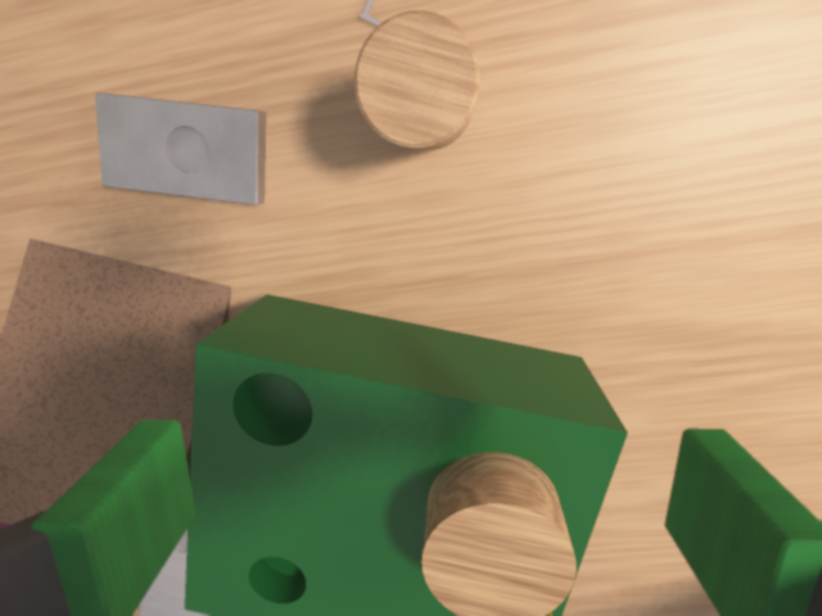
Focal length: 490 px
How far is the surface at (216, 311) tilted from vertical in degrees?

69

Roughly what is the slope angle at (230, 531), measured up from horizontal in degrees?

0

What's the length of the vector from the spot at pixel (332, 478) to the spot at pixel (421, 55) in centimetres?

15.9

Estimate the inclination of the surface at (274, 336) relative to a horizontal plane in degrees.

90

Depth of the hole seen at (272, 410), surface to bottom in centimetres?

1.5

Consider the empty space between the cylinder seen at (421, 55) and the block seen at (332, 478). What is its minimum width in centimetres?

8.5

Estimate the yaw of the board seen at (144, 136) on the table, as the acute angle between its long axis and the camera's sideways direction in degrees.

6

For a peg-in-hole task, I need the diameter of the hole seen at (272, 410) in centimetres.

3.2

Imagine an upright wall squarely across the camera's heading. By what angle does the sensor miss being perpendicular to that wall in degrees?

18

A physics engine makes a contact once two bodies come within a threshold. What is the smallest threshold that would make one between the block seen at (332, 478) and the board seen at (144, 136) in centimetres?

4.7

